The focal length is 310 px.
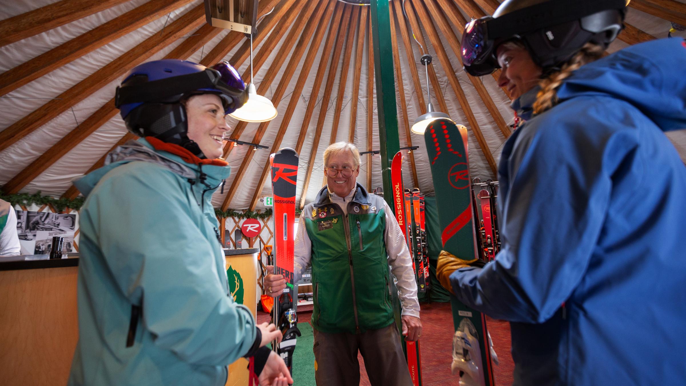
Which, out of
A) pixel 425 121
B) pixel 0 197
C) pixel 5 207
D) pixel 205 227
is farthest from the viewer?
pixel 0 197

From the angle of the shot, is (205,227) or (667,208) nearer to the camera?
(667,208)

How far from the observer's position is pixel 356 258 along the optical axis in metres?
1.61

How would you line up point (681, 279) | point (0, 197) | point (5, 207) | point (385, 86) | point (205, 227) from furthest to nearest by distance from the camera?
point (0, 197) > point (5, 207) > point (385, 86) > point (205, 227) > point (681, 279)

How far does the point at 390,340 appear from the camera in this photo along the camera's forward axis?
4.98ft

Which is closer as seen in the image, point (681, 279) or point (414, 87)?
point (681, 279)

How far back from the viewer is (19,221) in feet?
16.1

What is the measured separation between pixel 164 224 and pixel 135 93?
1.65 ft

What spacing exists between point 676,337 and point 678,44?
0.56 meters

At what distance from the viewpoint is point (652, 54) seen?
24.4 inches

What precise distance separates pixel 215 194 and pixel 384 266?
6.36 m

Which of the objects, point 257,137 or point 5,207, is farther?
point 257,137

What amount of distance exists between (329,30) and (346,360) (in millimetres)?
4390

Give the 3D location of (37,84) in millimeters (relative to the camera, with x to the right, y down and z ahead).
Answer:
(-3470, -1230, 3539)

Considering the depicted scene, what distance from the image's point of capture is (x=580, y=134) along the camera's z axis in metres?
0.58

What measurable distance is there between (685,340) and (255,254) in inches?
106

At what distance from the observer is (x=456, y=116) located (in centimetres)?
599

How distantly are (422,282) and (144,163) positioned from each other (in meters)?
6.03

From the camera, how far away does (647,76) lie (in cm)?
60

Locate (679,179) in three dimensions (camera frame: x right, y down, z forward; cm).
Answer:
(64, -2, 59)

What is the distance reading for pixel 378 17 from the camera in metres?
1.92

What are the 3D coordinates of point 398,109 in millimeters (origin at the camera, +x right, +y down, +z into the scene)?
(1113, -1697, 6312)

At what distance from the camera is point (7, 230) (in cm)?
269
